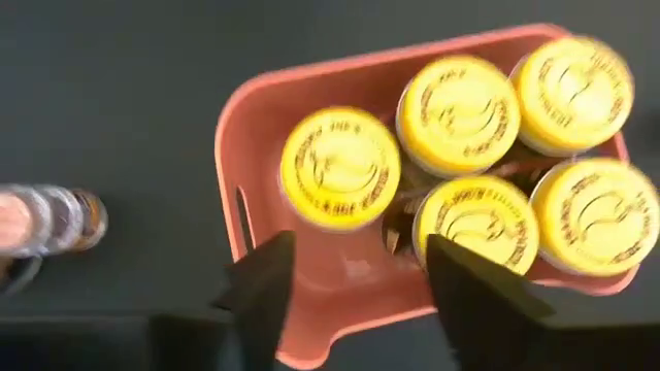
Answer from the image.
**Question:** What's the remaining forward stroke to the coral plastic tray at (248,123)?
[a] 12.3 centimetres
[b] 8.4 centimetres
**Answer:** [b]

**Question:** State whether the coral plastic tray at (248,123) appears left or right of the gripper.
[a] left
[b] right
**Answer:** [a]

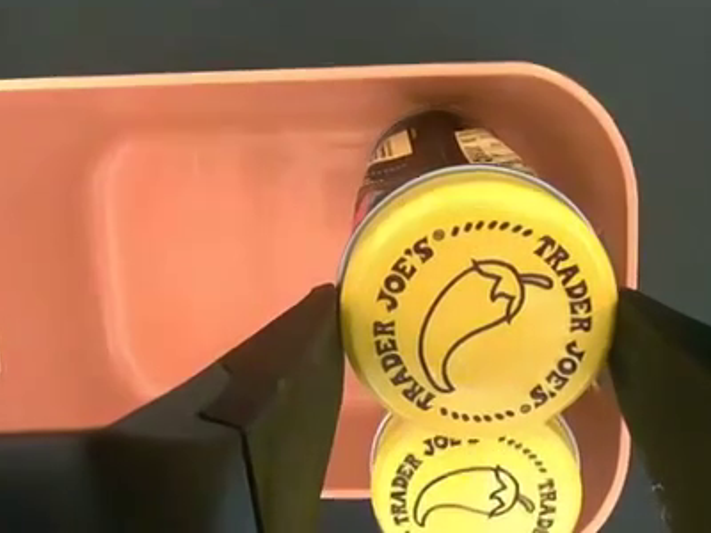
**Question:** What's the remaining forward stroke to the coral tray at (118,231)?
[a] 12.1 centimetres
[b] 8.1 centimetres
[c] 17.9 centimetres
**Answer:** [a]

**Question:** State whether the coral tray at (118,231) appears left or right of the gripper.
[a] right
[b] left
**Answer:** [b]

